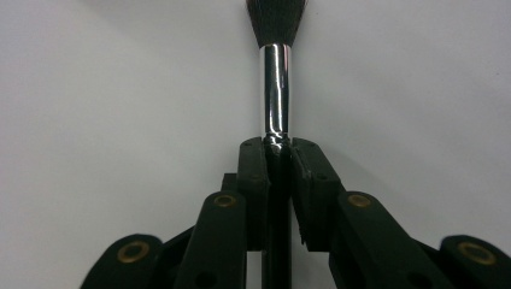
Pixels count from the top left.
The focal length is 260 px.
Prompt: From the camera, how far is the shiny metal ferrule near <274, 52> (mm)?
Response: Roughly 90 millimeters.

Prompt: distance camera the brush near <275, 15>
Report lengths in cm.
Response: Its depth is about 8.8 centimeters.

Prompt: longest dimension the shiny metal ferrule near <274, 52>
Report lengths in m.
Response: close to 0.033 meters

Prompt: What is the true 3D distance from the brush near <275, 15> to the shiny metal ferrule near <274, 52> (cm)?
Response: Approximately 1.2 centimeters.

